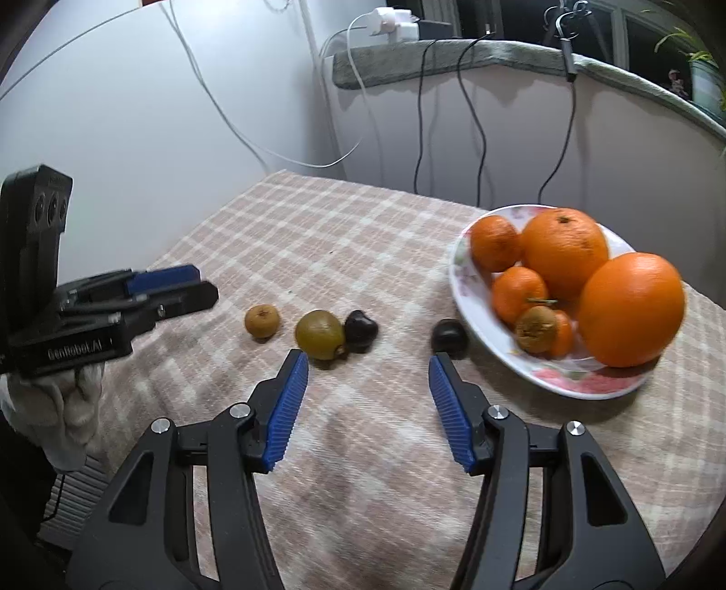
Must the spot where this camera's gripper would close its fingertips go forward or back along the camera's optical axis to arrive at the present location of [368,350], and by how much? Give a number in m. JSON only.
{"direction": "forward", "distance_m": 0.054}

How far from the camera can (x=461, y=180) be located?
454 mm

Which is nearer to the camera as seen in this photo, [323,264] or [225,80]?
[323,264]

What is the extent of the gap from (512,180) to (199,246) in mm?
485

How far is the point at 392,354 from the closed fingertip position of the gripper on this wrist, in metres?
0.05

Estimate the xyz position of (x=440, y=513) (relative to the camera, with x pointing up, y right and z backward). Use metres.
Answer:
(-0.113, 0.038, -0.102)

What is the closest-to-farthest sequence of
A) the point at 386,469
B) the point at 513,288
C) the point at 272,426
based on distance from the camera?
the point at 272,426, the point at 386,469, the point at 513,288

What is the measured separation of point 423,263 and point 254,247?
0.18 metres

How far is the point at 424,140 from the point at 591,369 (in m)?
0.45

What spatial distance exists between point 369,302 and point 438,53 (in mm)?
390

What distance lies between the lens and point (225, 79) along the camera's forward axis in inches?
12.10

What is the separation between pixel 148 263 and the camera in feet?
1.06

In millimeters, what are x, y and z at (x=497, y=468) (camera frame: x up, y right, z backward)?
(-45, 33, -53)

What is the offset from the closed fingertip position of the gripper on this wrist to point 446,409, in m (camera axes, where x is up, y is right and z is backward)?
(-0.007, 0.028, 0.039)

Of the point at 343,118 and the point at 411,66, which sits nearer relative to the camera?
the point at 411,66

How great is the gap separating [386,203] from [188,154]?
1.005ft

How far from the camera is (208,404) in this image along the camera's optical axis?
0.17m

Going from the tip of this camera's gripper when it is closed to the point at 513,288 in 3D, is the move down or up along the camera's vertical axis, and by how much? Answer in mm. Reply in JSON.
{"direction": "up", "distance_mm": 36}

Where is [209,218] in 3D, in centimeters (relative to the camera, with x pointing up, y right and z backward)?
(10.7, -24.1, -37.6)

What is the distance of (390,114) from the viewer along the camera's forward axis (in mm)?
437

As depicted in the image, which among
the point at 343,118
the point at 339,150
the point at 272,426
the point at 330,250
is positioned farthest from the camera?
the point at 339,150

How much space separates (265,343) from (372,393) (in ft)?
0.29

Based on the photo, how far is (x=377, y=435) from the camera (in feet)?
0.46

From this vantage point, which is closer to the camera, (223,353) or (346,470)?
(346,470)

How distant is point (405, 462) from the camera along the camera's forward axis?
127 millimetres

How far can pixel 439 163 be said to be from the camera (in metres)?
0.46

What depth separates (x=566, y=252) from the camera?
139mm
